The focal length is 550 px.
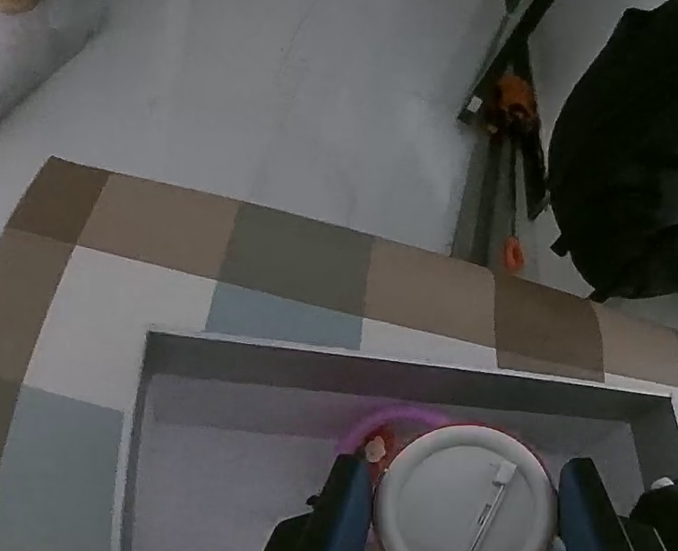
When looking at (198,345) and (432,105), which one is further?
(432,105)

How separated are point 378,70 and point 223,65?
32.8cm

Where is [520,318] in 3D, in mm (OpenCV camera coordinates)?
(88, 20, 257)

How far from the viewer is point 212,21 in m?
1.064

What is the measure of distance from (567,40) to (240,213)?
3.423 ft

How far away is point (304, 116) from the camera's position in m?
0.960

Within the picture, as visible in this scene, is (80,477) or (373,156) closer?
(80,477)

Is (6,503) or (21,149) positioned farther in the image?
(21,149)

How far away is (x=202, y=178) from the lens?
0.819m

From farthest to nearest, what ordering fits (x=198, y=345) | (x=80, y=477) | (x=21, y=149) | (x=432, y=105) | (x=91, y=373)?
1. (x=432, y=105)
2. (x=21, y=149)
3. (x=91, y=373)
4. (x=80, y=477)
5. (x=198, y=345)

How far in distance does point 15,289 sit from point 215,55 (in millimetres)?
920

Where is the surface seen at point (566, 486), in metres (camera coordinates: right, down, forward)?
(0.045, 0.043, 0.099)

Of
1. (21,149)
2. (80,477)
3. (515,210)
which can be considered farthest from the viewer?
(515,210)

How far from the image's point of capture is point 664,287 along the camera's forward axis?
44.1 centimetres

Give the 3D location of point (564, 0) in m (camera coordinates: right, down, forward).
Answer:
(0.473, -0.646, 1.075)

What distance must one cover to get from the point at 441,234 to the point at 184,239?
693mm

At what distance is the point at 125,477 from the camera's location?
116 mm

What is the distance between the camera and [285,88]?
0.993 meters

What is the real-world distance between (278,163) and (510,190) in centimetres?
41.6

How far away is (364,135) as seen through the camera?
0.974 m

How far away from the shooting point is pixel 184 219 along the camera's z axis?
236 mm

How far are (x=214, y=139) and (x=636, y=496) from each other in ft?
2.702

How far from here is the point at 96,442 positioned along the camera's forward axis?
0.172 metres
